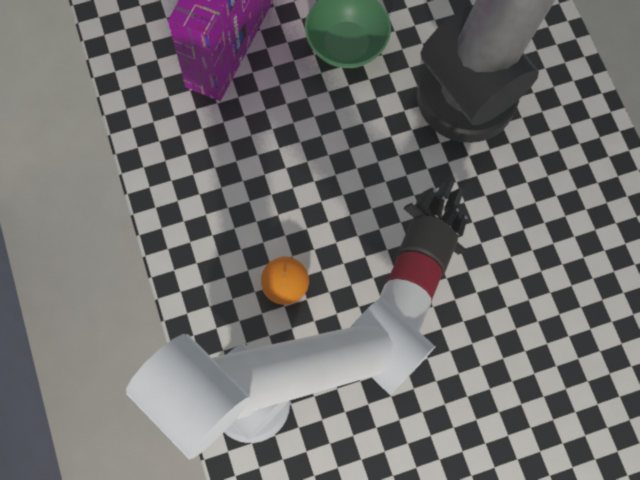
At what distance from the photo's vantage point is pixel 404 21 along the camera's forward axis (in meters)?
1.260

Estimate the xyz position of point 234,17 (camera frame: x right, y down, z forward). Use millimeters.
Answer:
(-108, -281, 1122)

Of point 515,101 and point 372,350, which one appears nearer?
point 372,350

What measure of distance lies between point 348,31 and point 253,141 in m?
0.212

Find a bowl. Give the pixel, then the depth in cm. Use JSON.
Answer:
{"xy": [348, 31], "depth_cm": 124.9}

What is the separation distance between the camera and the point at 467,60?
1080 mm

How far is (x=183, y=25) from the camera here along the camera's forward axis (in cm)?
105.6

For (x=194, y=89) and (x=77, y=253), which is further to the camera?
(x=77, y=253)

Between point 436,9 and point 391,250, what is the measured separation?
367 millimetres

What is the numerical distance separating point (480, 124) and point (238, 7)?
0.349 metres

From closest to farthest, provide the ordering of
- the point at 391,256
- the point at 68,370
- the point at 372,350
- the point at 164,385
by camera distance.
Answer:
the point at 164,385 < the point at 372,350 < the point at 391,256 < the point at 68,370

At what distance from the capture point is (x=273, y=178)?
1184 millimetres

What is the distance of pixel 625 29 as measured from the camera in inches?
85.17

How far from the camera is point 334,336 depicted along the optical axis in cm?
88.7

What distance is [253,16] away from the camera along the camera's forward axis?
47.26 inches

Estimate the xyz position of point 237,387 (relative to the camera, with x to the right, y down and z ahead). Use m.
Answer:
(-0.070, 0.125, 0.755)

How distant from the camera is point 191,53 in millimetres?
1115

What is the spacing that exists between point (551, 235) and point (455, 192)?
6.64 inches
